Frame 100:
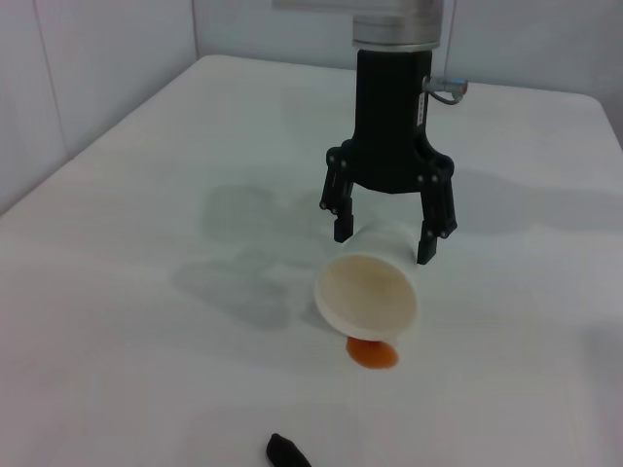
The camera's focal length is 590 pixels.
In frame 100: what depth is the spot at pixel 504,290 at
48.4 cm
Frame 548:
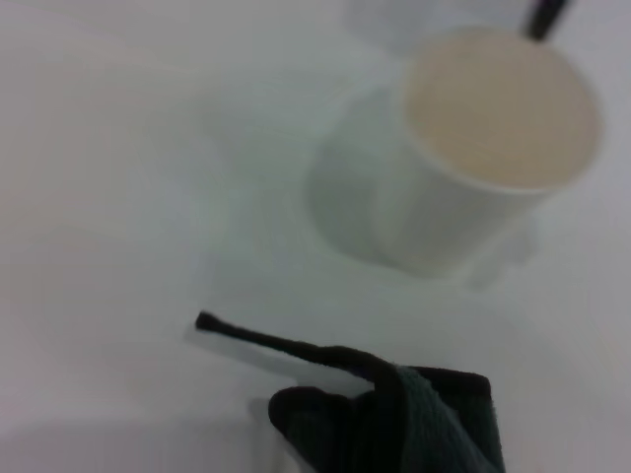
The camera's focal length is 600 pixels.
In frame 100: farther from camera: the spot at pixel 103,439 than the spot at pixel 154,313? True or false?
false
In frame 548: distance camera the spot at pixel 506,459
22.4 cm
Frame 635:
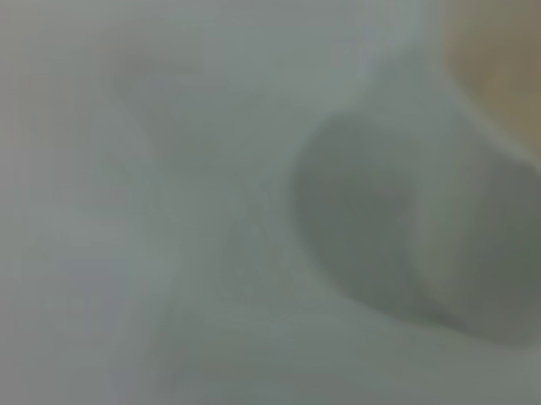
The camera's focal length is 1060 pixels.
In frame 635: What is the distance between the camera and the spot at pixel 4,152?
27.2 cm
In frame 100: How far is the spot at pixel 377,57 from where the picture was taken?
36.4 cm
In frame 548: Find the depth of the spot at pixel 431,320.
24.6 cm
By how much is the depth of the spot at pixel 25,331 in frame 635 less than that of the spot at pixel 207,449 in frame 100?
9.9 cm
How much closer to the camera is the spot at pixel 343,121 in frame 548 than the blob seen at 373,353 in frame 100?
12.8 cm
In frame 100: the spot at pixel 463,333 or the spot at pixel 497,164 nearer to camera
the spot at pixel 463,333
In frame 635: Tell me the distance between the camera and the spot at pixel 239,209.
27.0 cm
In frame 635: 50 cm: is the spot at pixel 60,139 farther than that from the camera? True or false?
false
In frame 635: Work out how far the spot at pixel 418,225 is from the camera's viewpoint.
26.0 cm
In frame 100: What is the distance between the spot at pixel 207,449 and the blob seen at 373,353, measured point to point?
13.3 cm
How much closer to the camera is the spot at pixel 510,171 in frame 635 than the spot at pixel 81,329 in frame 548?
3.5 cm
